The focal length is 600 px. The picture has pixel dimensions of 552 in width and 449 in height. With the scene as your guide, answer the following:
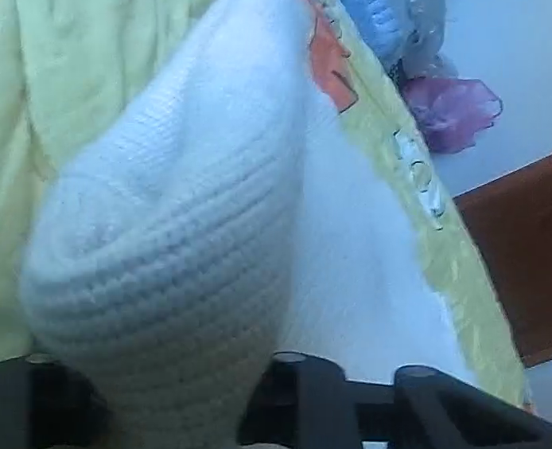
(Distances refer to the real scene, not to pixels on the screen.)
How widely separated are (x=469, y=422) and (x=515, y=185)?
2.225 m

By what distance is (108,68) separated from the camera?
0.570ft

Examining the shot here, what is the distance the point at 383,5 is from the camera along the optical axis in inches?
26.30

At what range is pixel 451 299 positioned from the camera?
433 mm

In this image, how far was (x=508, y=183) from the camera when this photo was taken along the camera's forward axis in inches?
83.97

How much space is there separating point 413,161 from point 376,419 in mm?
421

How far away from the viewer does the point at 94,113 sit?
16.3cm

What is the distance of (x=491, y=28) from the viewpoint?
1.948 meters

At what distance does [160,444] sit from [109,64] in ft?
0.390

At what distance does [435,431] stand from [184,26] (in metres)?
0.190

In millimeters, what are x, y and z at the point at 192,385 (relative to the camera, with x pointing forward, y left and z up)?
(99, 14, -28)

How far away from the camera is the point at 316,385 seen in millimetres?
95

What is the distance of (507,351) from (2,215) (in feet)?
1.931

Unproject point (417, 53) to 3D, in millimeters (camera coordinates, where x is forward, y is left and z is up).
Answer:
(1680, -431, 492)

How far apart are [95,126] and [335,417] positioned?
0.369 ft

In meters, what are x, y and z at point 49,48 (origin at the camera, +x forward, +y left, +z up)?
(0.154, 0.063, 0.050)

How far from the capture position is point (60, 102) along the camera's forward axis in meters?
0.152

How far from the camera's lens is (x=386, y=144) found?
1.422ft
